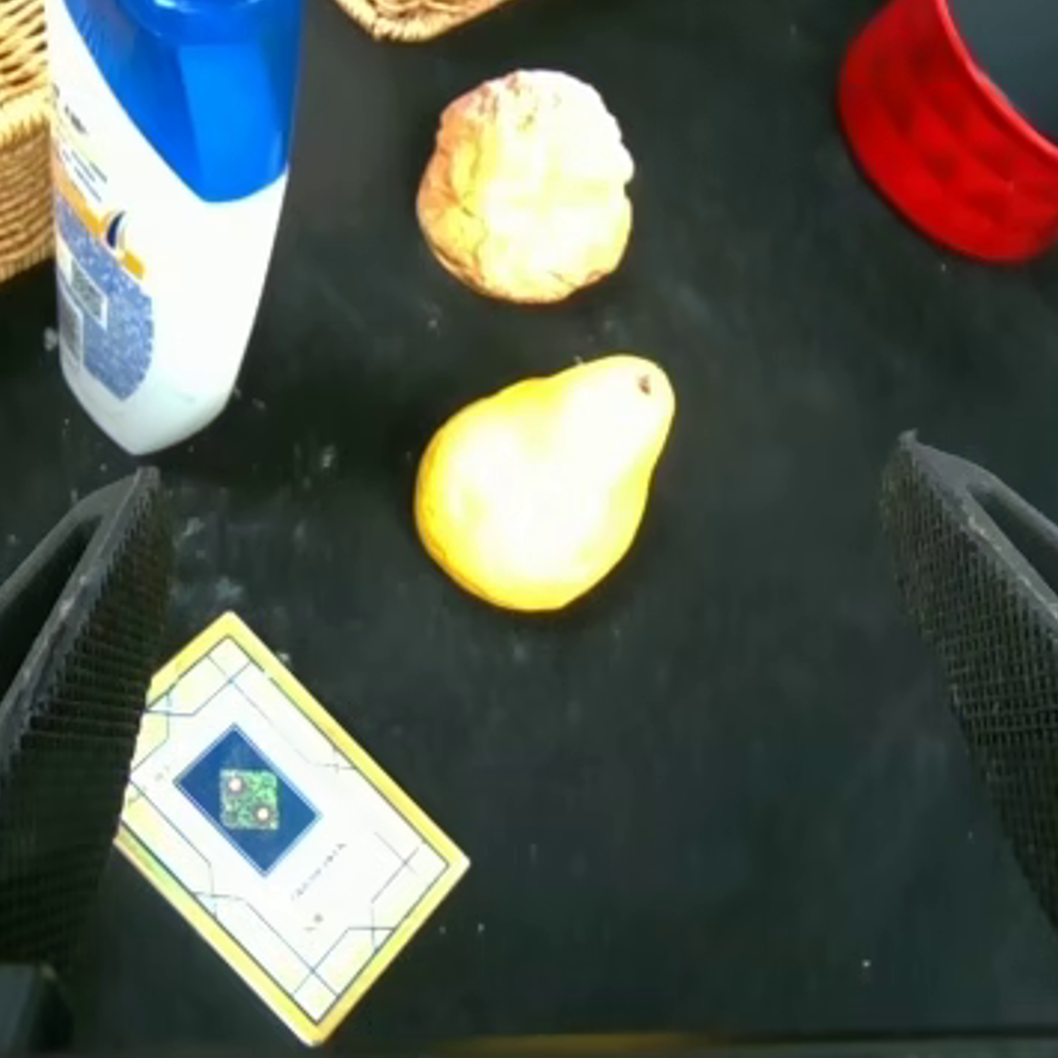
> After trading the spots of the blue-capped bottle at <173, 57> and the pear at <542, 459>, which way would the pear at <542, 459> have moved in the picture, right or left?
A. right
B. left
B.
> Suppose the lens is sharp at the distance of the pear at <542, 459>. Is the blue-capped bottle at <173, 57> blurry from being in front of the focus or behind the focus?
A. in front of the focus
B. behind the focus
A.
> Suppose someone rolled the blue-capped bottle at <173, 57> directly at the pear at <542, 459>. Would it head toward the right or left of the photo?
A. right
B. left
A.
